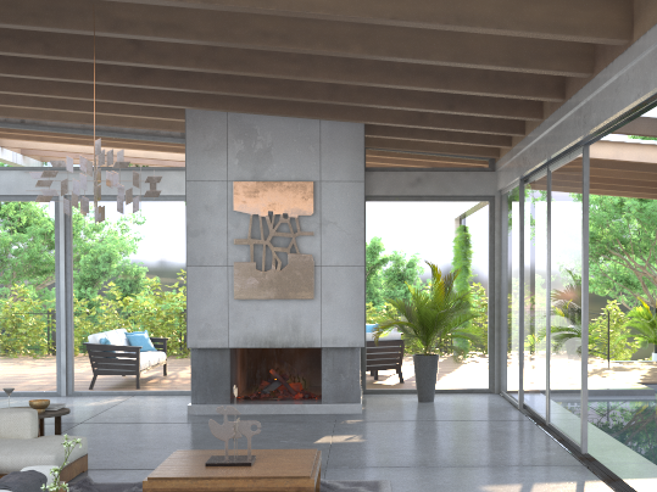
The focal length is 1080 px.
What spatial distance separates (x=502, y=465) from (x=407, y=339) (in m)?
4.54

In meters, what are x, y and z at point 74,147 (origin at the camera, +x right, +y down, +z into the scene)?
(-3.35, -1.29, 14.79)

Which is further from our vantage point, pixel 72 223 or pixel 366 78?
pixel 72 223

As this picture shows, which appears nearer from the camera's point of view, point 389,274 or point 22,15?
point 22,15

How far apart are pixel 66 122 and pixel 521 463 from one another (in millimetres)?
8074

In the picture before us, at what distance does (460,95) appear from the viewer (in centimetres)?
1070

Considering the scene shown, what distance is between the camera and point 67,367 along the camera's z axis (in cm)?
1466

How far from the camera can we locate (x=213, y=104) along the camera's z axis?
11966 millimetres

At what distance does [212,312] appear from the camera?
1252cm

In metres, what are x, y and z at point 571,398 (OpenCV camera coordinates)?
(2.27, 1.43, 9.92)

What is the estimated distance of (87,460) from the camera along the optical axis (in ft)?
29.2

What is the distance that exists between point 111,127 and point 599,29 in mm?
8951

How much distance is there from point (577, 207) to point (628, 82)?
2.55 meters

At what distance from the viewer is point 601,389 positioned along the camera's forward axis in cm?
1466

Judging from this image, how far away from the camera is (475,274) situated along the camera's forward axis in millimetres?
14569

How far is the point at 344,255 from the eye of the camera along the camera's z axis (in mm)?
12482

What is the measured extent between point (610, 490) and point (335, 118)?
561cm

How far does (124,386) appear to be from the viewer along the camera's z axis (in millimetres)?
14675

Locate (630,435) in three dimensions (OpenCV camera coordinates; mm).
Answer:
(3115, 1950, 10864)

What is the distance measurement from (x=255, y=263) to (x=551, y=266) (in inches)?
136

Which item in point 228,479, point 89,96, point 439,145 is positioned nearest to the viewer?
point 228,479

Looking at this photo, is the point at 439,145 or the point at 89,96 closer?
the point at 89,96

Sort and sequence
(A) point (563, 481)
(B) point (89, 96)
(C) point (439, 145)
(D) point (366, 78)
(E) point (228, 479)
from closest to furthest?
(E) point (228, 479)
(A) point (563, 481)
(D) point (366, 78)
(B) point (89, 96)
(C) point (439, 145)
